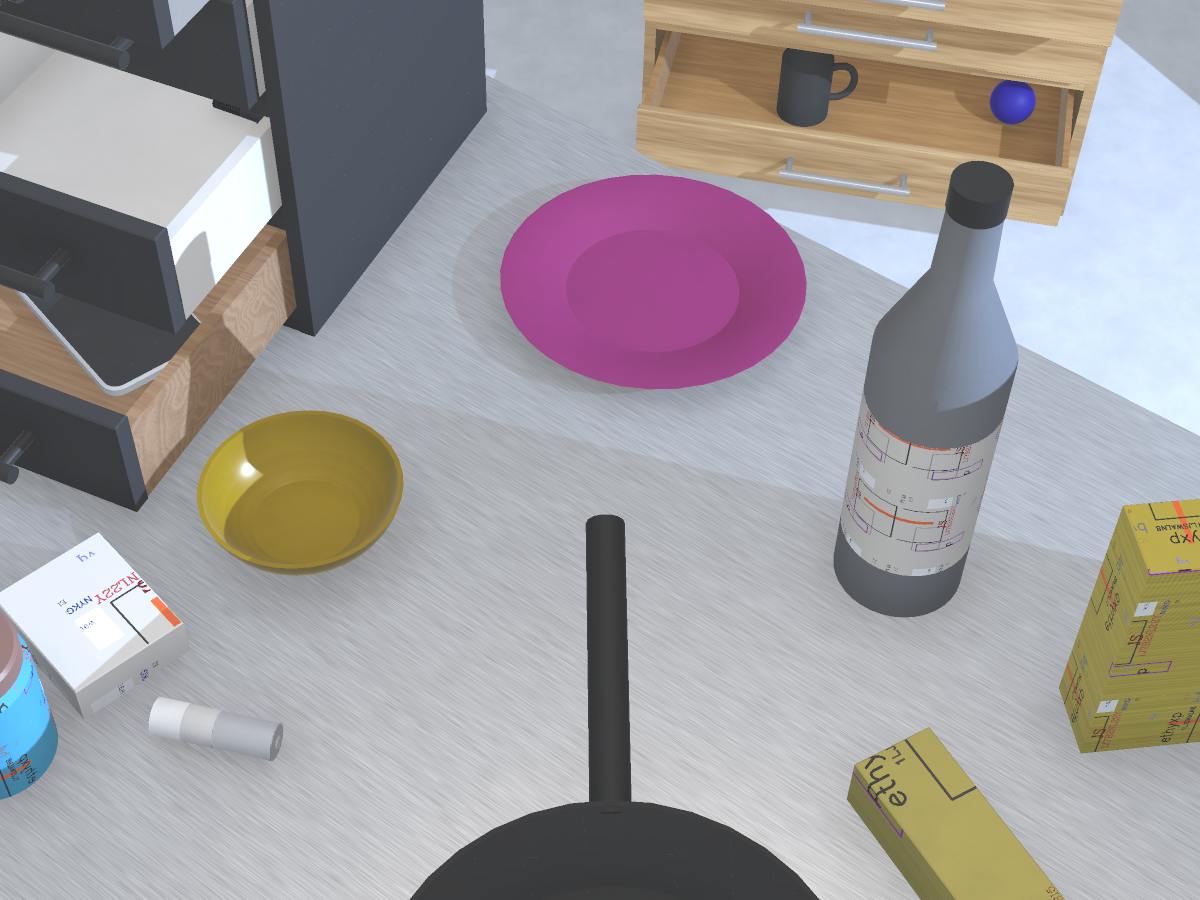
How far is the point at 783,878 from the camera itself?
0.96 metres

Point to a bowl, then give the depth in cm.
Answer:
(300, 492), 117.0 cm

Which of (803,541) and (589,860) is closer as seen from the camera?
(589,860)

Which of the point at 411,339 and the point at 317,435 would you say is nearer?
the point at 317,435

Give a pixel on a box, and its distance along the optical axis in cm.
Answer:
(93, 624), 107.5 cm

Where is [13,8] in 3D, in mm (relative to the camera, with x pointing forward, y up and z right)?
(1137, 260, -346)

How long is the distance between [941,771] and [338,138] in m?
0.53

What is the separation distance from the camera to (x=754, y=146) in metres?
2.49

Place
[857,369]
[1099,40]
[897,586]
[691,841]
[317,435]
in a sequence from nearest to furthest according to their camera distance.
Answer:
[691,841], [897,586], [317,435], [857,369], [1099,40]

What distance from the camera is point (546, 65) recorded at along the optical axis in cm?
288.2

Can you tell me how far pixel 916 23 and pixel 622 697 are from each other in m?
1.50

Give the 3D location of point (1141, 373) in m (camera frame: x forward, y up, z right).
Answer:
(2.491, 0.099, 0.699)

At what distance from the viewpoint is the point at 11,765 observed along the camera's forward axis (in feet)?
3.31

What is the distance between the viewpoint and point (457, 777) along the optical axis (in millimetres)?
1047

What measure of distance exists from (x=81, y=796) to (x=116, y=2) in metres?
0.42

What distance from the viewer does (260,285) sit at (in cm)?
120.4

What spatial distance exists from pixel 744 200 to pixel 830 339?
129 millimetres

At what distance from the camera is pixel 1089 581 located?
1141 mm

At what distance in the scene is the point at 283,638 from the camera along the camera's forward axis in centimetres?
110.4
